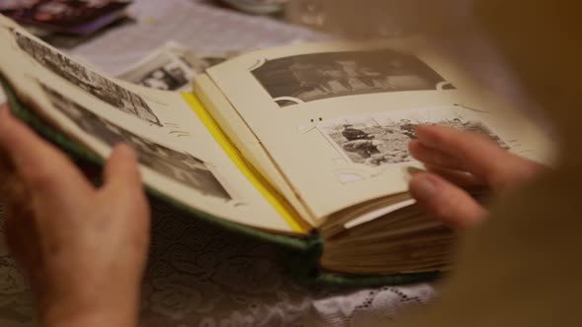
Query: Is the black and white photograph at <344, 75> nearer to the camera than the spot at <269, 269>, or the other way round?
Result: The spot at <269, 269>.
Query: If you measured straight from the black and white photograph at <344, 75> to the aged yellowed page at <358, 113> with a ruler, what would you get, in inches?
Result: 1.5 in.
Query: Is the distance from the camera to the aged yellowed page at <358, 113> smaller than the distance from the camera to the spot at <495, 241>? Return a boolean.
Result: False
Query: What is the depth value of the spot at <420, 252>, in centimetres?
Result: 44.4 cm.
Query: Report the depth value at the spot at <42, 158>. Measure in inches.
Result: 13.9 in.
